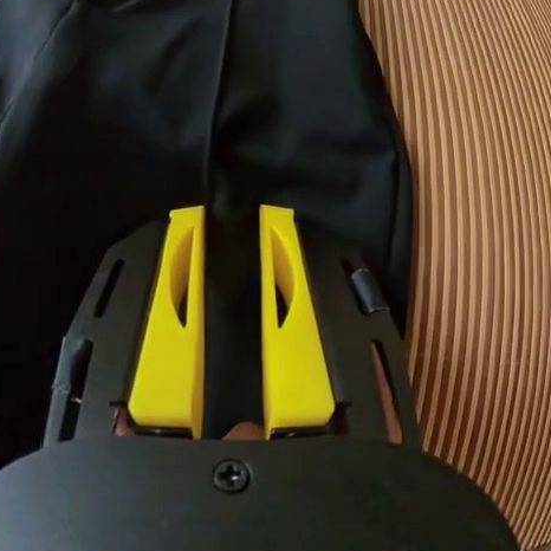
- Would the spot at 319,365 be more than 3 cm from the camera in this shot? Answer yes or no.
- Yes.
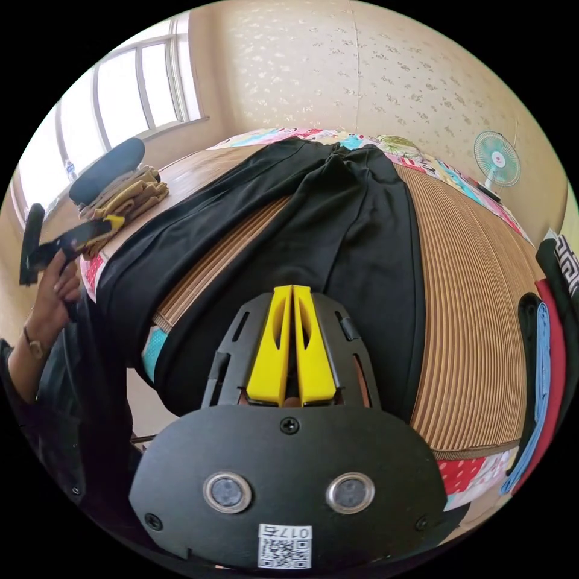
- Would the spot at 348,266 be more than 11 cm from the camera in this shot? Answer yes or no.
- Yes.
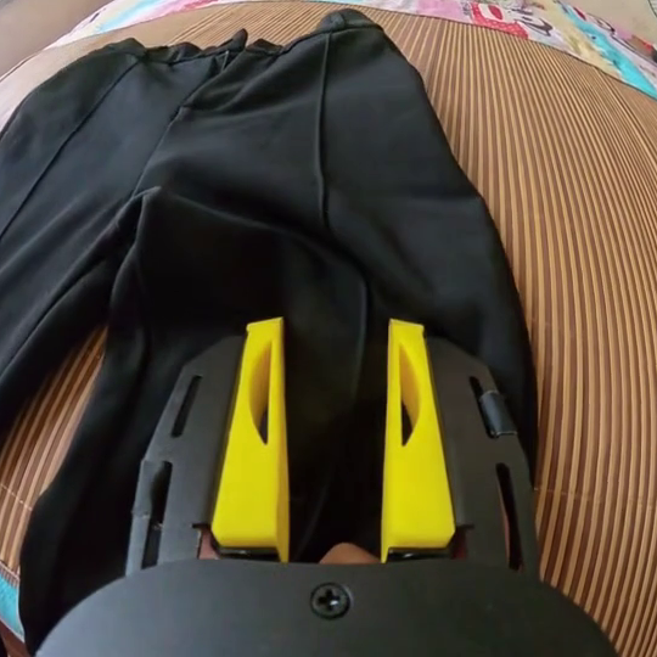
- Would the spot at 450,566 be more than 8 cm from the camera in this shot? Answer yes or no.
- No.
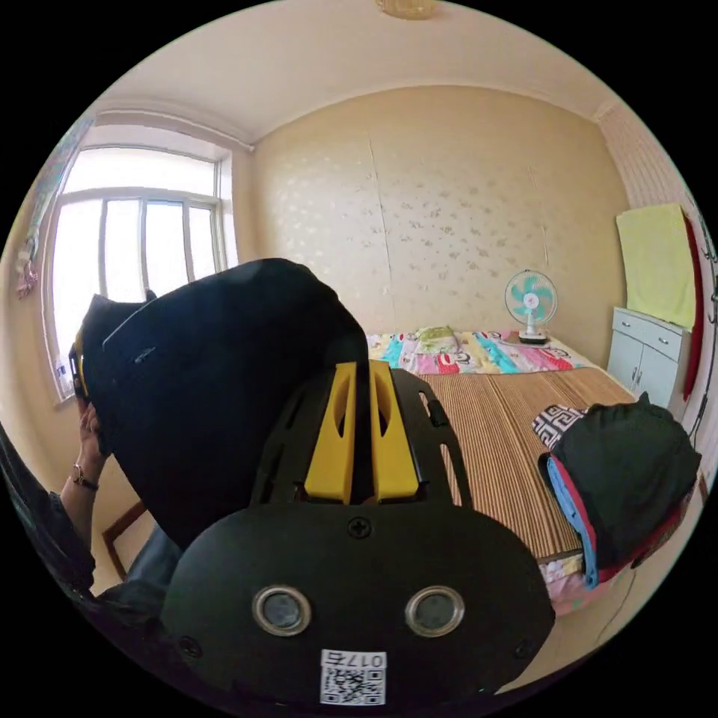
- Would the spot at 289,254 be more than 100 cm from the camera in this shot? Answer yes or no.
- Yes.
